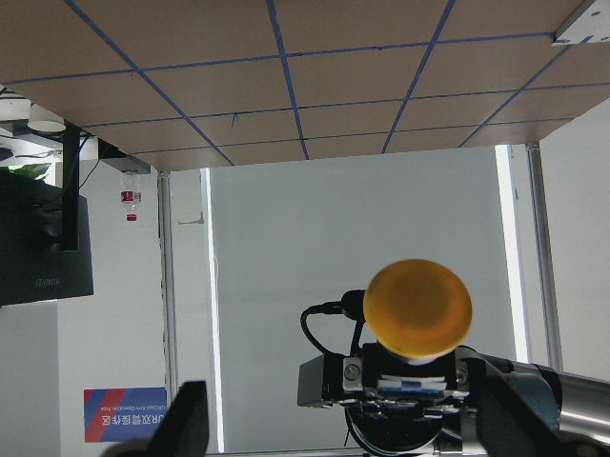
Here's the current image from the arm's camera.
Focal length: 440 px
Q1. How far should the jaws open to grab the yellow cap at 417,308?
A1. 4.0 centimetres

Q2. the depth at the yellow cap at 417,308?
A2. 16.7 centimetres

